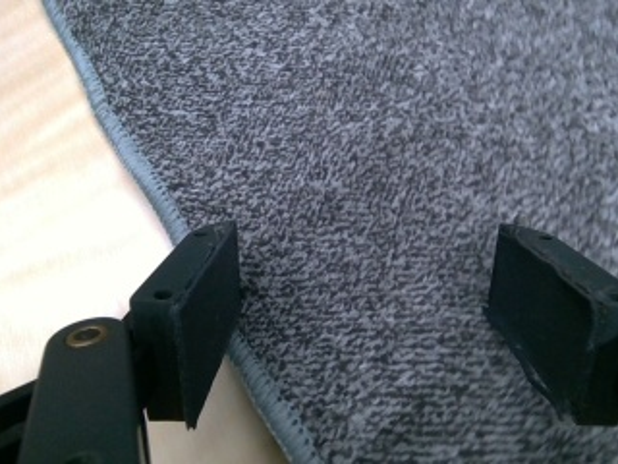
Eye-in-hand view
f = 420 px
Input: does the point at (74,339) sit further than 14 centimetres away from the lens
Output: no
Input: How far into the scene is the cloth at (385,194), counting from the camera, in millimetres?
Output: About 109 millimetres.
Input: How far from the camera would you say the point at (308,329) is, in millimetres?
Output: Depth: 95 millimetres.
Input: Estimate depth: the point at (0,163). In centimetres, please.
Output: Close to 13.1 centimetres.
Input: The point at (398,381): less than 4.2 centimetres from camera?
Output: no
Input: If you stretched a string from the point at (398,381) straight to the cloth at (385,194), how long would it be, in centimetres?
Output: The distance is about 4.7 centimetres.
